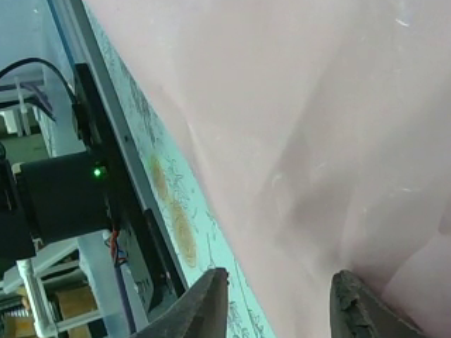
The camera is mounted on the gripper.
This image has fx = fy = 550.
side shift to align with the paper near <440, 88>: Right: 3.3 cm
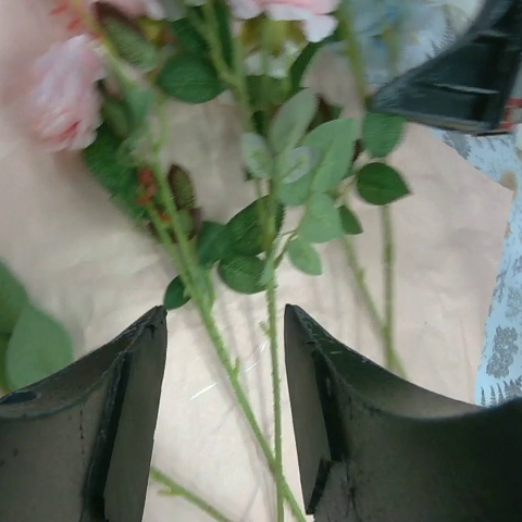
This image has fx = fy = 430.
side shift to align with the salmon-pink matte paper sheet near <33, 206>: Left: 11.5 cm
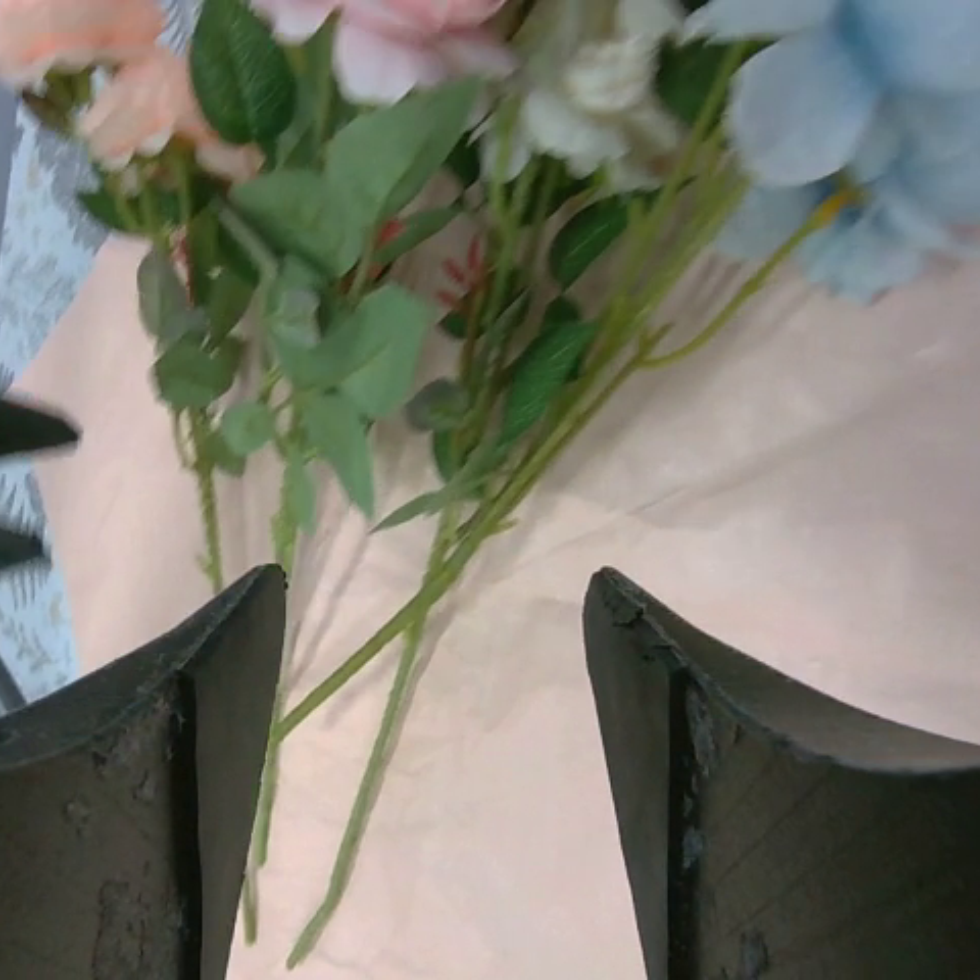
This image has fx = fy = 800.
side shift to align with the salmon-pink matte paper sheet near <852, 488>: Right: 11.2 cm
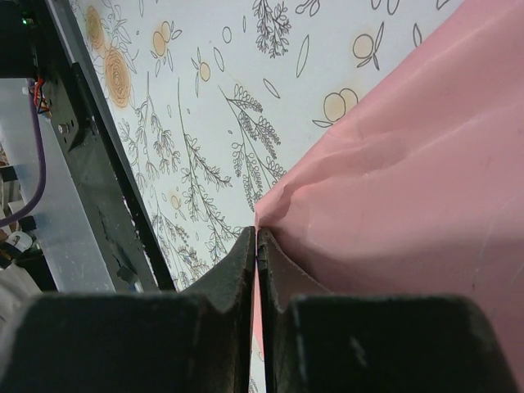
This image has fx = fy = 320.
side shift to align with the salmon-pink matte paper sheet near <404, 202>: Right: 4.6 cm
